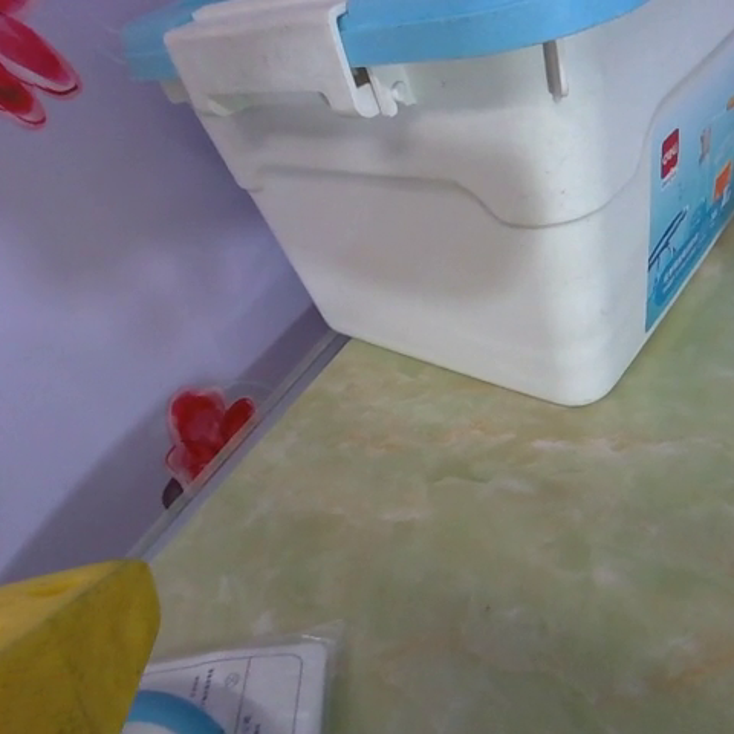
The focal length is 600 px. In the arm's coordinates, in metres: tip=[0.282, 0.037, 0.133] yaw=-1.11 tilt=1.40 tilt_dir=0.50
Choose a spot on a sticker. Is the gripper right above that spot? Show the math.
Sticker: at (727, 110)
Spot straight below the gripper: below the picture
Gap right in the picture ≈ 0.120 m
Gap up in the picture ≈ 0.231 m
Picture right, in the arm's axes = (cos(yaw), sin(yaw)) = (cos(-1.11), sin(-1.11)) = (0.445, -0.896)
Picture up, in the arm's axes = (-sin(yaw), cos(yaw)) = (0.896, 0.445)
Move = gap right × picture right + gap up × picture up = 0.120 × (0.445, -0.896) + 0.231 × (0.896, 0.445) = (0.260, -0.005) m
Target = tip + move = (0.282, 0.037) + (0.260, -0.005) = (0.542, 0.032) m
Length of the move = √(0.260² + (-0.005)²) = 0.260 m
Lined up (within 0.02 m)? 0.260 ≥ 0.02, so no
